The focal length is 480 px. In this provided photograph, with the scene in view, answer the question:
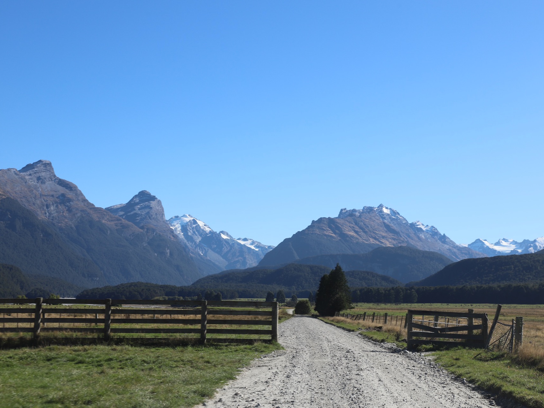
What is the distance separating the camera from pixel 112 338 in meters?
19.3

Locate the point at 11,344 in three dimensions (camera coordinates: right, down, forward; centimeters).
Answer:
(-986, 532, 1841)

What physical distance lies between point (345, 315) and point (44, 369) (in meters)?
67.4

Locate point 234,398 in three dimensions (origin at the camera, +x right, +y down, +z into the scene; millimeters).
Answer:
(-881, 4536, 11217)

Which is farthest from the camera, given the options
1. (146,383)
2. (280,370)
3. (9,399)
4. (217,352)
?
(217,352)

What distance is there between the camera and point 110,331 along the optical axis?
1933cm

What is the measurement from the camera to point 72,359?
15.5 metres

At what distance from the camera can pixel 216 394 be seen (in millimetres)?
11642

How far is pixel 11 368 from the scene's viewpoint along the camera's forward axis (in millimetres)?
14004

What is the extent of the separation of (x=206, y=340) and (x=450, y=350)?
10612mm

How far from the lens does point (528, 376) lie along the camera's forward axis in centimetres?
1387

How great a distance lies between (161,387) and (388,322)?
4111 centimetres

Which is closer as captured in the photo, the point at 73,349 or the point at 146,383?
the point at 146,383

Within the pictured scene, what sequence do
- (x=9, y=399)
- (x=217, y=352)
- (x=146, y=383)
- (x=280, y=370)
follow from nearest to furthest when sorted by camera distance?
(x=9, y=399)
(x=146, y=383)
(x=280, y=370)
(x=217, y=352)

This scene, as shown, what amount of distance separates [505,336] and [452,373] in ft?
18.1

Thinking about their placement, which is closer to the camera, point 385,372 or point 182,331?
point 385,372

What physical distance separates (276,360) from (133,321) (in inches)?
249

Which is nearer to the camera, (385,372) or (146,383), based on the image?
(146,383)

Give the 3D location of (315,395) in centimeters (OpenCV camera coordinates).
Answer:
(104, 463, 1157)

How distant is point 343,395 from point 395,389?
1812 millimetres

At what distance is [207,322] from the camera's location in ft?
68.2

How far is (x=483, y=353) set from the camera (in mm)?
18735

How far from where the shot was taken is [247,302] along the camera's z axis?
66.7 feet
